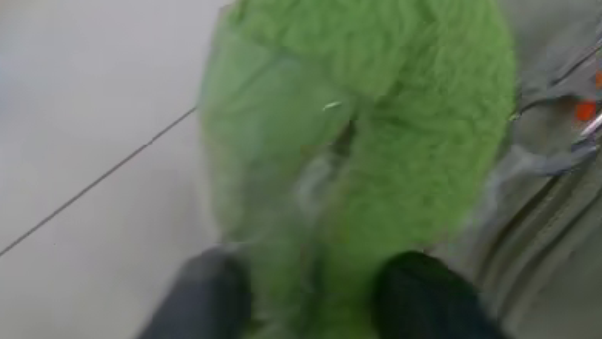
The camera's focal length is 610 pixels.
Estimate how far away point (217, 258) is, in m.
0.09
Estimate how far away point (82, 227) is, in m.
0.25
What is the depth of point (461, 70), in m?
0.08
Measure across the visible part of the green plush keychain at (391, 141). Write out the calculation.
Physical size: about 4.3 cm
Opposite edges: (208, 166), (505, 126)
Apparent size = sqrt((505 - 208)^2 + (166 - 126)^2) = 300 px
